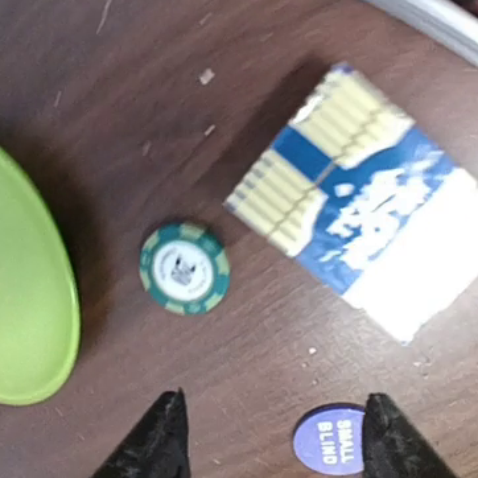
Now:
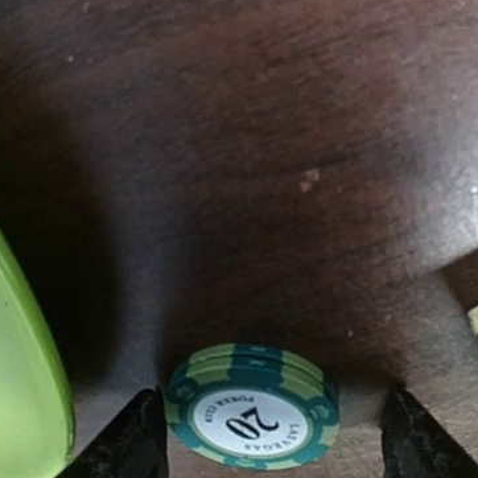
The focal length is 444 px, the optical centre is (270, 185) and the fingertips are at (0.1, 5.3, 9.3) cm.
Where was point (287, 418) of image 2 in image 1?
[196, 258]
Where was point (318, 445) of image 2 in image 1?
[220, 276]
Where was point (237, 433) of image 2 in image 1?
[179, 283]
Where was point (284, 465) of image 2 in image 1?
[214, 301]
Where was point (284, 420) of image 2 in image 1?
[195, 260]
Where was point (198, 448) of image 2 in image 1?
[166, 304]
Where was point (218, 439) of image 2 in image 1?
[172, 291]
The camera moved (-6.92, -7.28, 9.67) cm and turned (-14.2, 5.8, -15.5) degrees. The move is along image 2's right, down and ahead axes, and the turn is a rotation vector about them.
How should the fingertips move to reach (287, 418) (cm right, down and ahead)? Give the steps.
In image 1: (196, 258)
Lens distortion: significant, but it mostly cancels in the depth
Corrected for the turn = (196, 258) rotated by (14.2, -5.8, 15.5) degrees = (147, 120)
Shift in y = 120 − 418 = -298 px
Pixels from centre = 120 − 185 = -65 px
Depth = (focal length × move down − pixels from centre × move ahead) ÷ shift = (444 × (-7.28) − (-65) × 9.67) ÷ (-298) = (-3232.32 − (-628.55)) ÷ (-298) = -2603.77 ÷ (-298) = 8.7 cm
Right of the camera ≈ 0.4 cm
Down from the camera ≈ 5.0 cm
From the fingertips = (right, down, depth) − fingertips = (0.4, 5.0, 8.7) − (0.1, 5.3, 9.3) = (0.3, -0.3, -0.6) cm
Between the fingers? yes
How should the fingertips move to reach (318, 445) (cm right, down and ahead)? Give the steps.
In image 1: (220, 276)
Lens distortion: too large to triangulate
Depth ≈ 8.8 cm
Right of the camera ≈ 1.1 cm
Down from the camera ≈ 5.9 cm
From the fingertips = (right, down, depth) − fingertips = (1.1, 5.9, 8.8) − (0.1, 5.3, 9.3) = (1.0, 0.6, -0.5) cm
Between the fingers? yes
